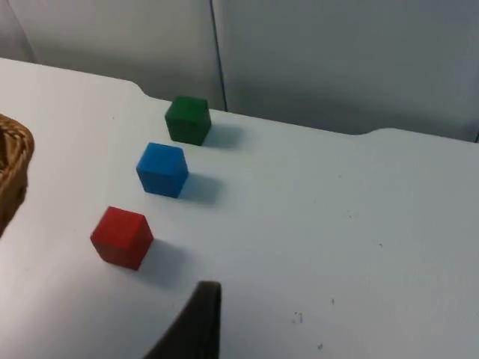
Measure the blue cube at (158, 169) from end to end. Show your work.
Actual size ≈ 7.3 cm
Opposite edges: (137, 165), (187, 175)
Size in the image = √((187 − 137)² + (175 − 165)²) = 51 px
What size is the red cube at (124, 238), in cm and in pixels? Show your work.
Actual size ≈ 6.8 cm
Opposite edges: (97, 224), (147, 250)
Size in the image = √((147 − 97)² + (250 − 224)²) = 56 px
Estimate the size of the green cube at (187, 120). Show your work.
Actual size ≈ 6.8 cm
Opposite edges: (184, 142), (192, 97)
Size in the image = √((192 − 184)² + (142 − 97)²) = 46 px
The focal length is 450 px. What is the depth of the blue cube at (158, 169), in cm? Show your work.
Depth = focal length × actual size ÷ size in the image = 450 × 7.3 ÷ 51 = 64.4 cm
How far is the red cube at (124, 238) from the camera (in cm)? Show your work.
Depth = focal length × actual size ÷ size in the image = 450 × 6.8 ÷ 56 = 54.6 cm
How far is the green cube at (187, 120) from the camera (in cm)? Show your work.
Depth = focal length × actual size ÷ size in the image = 450 × 6.8 ÷ 46 = 66.5 cm
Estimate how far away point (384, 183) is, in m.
0.619
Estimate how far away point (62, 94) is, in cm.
78.6
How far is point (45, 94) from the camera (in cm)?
78.9
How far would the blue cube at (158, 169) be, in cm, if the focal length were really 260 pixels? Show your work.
Depth = focal length × actual size ÷ size in the image = 260 × 7.3 ÷ 51 = 37.2 cm
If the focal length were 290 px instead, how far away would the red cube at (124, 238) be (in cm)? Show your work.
Depth = focal length × actual size ÷ size in the image = 290 × 6.8 ÷ 56 = 35.2 cm
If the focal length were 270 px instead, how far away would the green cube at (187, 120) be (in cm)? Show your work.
Depth = focal length × actual size ÷ size in the image = 270 × 6.8 ÷ 46 = 39.9 cm
